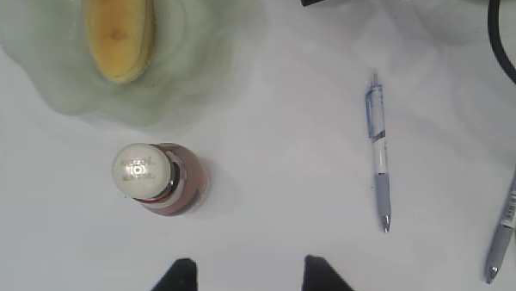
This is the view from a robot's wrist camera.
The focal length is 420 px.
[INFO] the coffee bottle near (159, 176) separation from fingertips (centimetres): 13.6
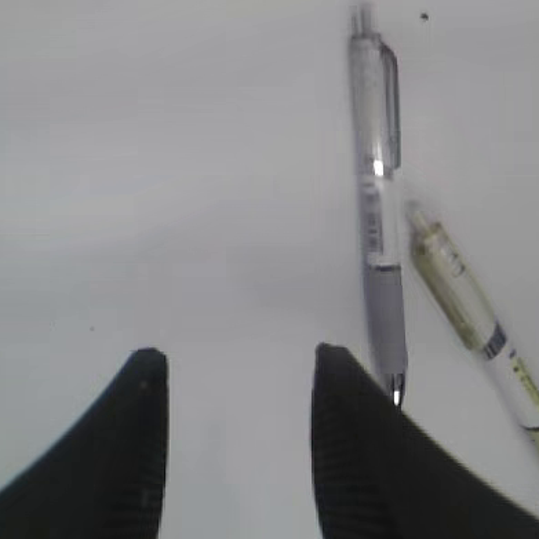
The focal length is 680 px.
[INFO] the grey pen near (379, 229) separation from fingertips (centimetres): 13.4
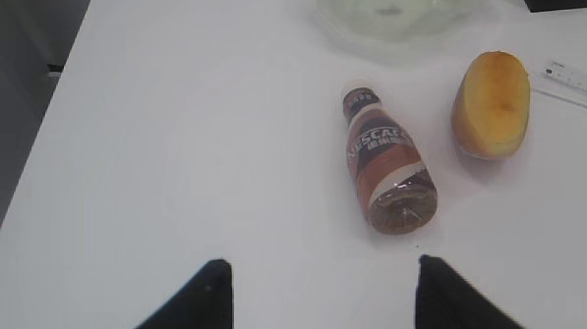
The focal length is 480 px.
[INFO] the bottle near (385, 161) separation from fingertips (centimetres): 25.4
